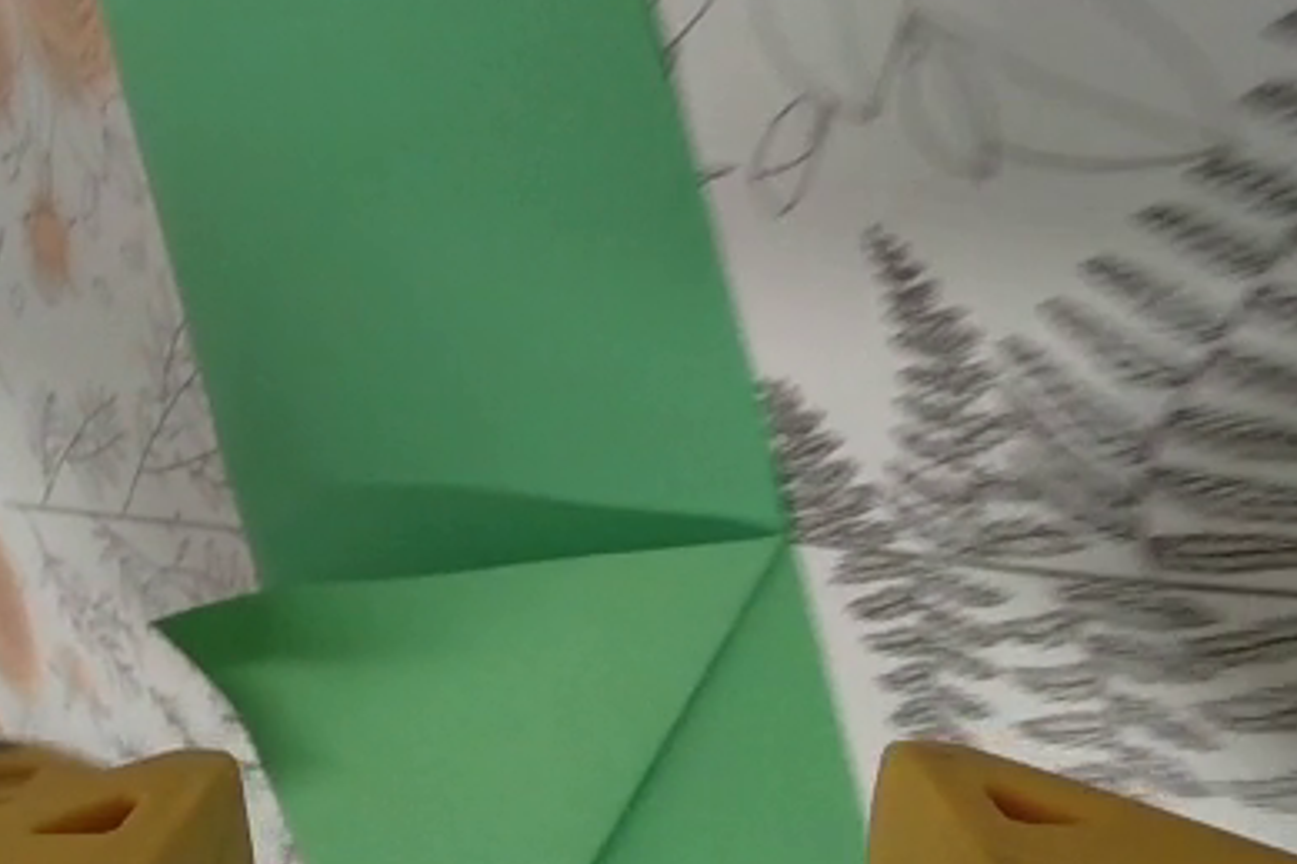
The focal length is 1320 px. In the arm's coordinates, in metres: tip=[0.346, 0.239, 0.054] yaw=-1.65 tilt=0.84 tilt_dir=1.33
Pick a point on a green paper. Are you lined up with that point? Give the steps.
Green paper: pixel (385, 21)
Spot straight below the gripper: (882, 619)
Error right in the picture ≈ -0.069 m
Error up in the picture ≈ 0.048 m
Picture right, in the arm's axes = (cos(yaw), sin(yaw)) = (cos(-1.65), sin(-1.65)) = (-0.079, -0.997)
Picture up, in the arm's axes = (-sin(yaw), cos(yaw)) = (0.997, -0.079)
Move = error right × picture right + error up × picture up = -0.069 × (-0.079, -0.997) + 0.048 × (0.997, -0.079) = (0.053, 0.065) m
Goal = tip + move = (0.346, 0.239) + (0.053, 0.065) = (0.399, 0.304) m
Length of the move = √(0.053² + 0.065²) = 0.084 m
Lined up (within 0.02 m)? 0.084 ≥ 0.02, so no
